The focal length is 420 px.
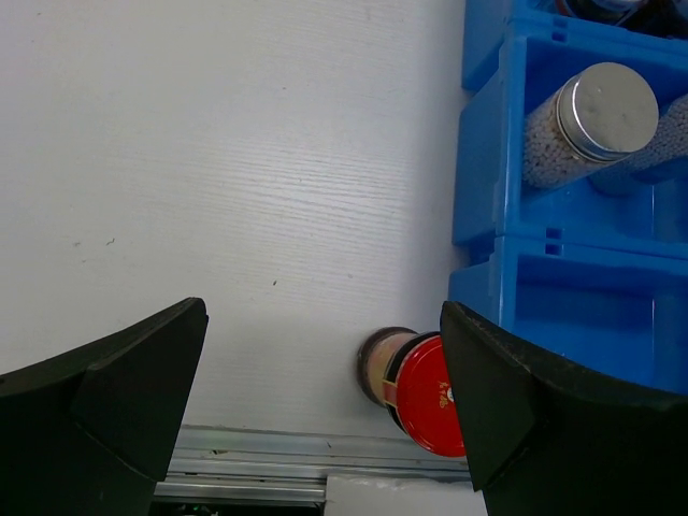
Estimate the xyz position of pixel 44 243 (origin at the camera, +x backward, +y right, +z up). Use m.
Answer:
(-0.334, -0.233, 0.015)

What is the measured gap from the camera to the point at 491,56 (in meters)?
0.340

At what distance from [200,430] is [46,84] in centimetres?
31.3

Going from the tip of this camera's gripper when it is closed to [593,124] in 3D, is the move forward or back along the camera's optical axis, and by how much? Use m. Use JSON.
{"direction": "forward", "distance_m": 0.090}

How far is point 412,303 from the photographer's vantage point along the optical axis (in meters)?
0.370

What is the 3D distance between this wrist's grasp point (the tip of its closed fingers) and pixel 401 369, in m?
0.103

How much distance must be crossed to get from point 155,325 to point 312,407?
0.257m

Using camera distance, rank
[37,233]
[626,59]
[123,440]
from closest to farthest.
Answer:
[123,440] → [626,59] → [37,233]

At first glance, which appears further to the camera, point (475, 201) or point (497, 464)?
point (475, 201)

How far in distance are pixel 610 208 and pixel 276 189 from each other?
1.049 ft

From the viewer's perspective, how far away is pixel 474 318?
12.2 centimetres

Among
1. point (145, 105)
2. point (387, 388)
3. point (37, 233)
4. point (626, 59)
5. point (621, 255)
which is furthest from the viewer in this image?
point (145, 105)

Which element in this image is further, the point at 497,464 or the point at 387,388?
the point at 387,388

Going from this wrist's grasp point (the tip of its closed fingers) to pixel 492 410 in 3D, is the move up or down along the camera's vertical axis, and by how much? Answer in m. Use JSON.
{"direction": "down", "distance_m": 0.018}

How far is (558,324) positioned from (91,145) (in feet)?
1.431

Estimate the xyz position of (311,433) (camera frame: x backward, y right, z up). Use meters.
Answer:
(-0.347, -0.020, -0.141)

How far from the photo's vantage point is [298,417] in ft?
1.135

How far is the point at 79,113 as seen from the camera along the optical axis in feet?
1.145

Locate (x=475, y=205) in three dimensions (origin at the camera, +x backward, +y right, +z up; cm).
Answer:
(-33.1, 11.0, 4.4)

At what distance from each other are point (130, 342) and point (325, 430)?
277 mm

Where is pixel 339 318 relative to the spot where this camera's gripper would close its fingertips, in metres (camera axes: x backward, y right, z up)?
(-0.210, 0.008, -0.031)

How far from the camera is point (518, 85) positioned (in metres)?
0.283

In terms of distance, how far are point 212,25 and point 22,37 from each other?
156mm

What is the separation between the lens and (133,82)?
0.358 meters

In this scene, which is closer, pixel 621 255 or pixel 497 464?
pixel 497 464

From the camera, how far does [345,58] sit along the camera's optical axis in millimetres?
387

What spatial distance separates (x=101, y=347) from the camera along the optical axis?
9.8cm
